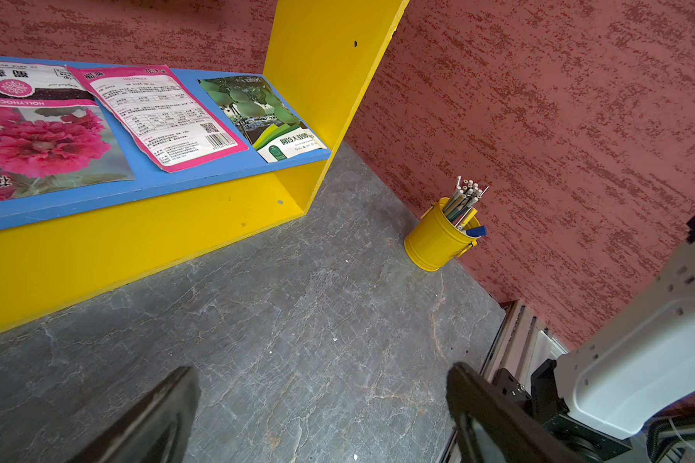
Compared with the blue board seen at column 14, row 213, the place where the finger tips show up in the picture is lower.
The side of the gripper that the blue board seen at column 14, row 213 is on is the left.
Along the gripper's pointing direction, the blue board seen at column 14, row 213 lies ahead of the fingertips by 11 centimeters.
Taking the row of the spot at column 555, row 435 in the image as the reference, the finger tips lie above it.
